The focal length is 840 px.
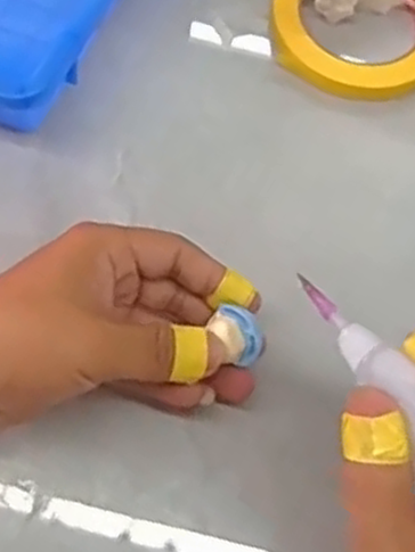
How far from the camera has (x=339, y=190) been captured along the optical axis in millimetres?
473

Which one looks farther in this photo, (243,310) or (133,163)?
(133,163)

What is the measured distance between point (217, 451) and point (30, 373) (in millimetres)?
113

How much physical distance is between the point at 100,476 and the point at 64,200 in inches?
5.59

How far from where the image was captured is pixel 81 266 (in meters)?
0.377

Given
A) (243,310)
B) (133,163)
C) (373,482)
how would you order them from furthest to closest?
(133,163), (243,310), (373,482)

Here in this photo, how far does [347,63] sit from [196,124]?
0.328 feet

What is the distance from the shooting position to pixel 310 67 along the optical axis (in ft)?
1.599

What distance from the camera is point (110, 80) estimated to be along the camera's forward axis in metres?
0.492

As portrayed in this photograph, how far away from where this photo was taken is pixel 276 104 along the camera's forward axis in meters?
0.482

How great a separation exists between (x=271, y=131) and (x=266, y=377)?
5.49 inches

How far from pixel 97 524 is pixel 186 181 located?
175mm

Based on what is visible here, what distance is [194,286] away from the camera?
0.407 metres

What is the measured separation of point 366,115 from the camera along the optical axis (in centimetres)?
49.0

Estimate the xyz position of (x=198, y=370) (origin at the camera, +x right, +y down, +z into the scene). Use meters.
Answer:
(-0.004, 0.040, 0.386)

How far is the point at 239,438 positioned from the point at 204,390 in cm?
4.2

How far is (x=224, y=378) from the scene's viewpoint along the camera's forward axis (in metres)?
0.401

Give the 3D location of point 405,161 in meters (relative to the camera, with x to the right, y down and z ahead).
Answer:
(0.115, -0.067, 0.482)

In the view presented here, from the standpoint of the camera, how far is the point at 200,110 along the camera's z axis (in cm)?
47.7

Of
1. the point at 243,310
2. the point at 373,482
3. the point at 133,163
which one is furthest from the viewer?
the point at 133,163

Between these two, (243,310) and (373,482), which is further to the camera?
(243,310)

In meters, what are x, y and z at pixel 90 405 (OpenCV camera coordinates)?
(-0.056, 0.060, 0.424)
